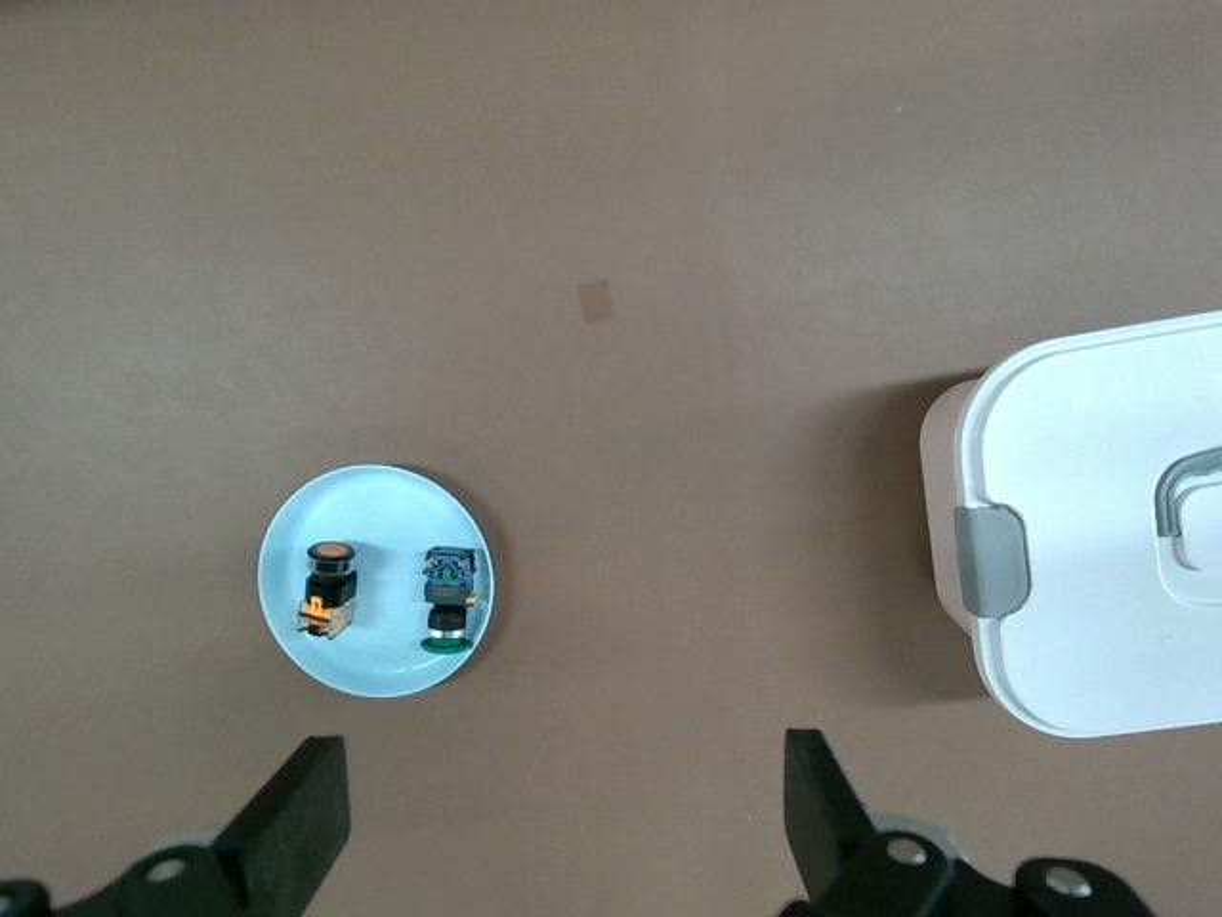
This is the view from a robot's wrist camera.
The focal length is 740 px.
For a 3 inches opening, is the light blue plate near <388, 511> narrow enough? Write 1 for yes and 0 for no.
0
